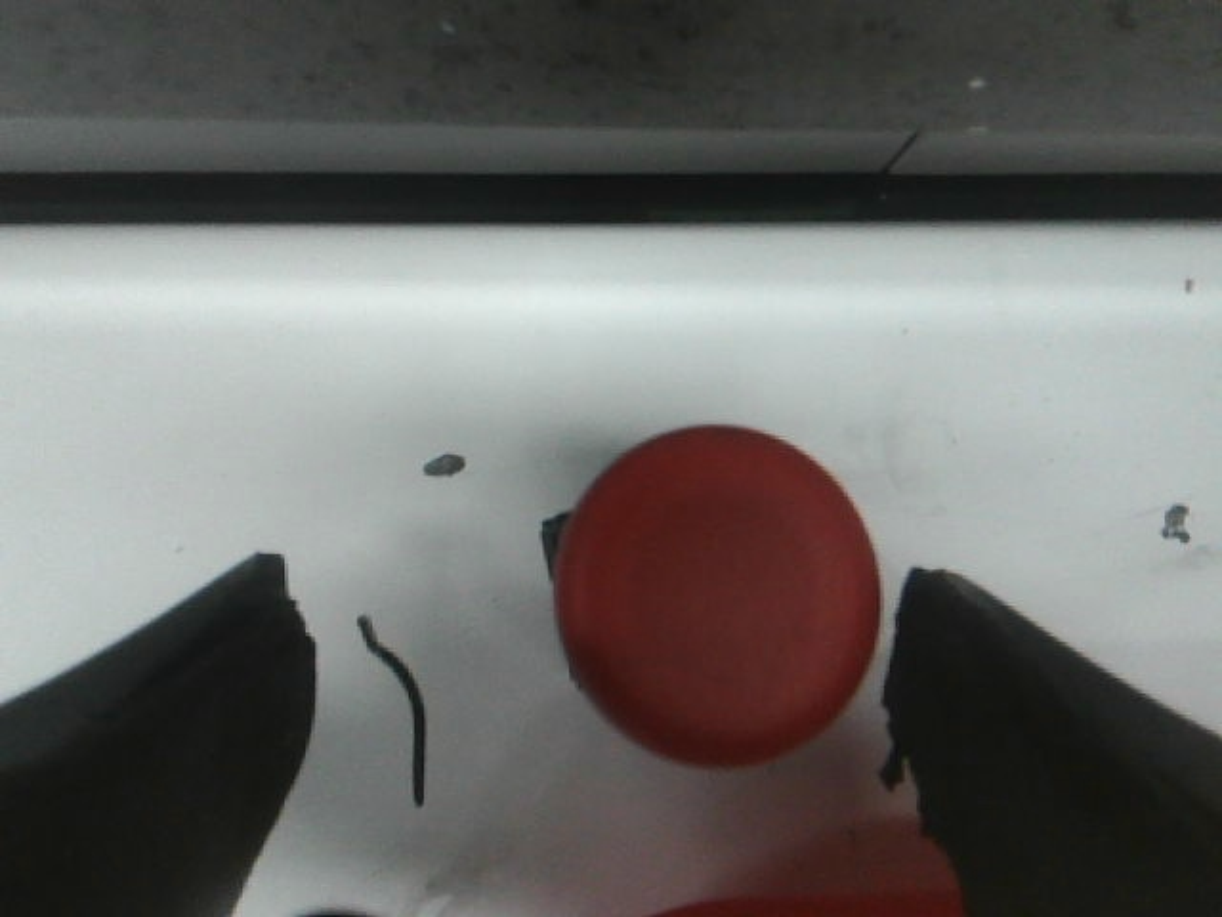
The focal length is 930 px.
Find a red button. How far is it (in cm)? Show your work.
Position in the image: (718, 574)
Endpoints: (600, 477), (836, 713)
Size in the image = sqrt((836 - 600)^2 + (713 - 477)^2) = 334 px
True size ≈ 4.0 cm
Distance from the camera = focal length * true size / size in the image = 930 * 4.0 / 334 = 11.1 cm
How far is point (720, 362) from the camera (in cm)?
19.2
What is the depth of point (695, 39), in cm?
11.9
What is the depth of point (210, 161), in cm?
17.8
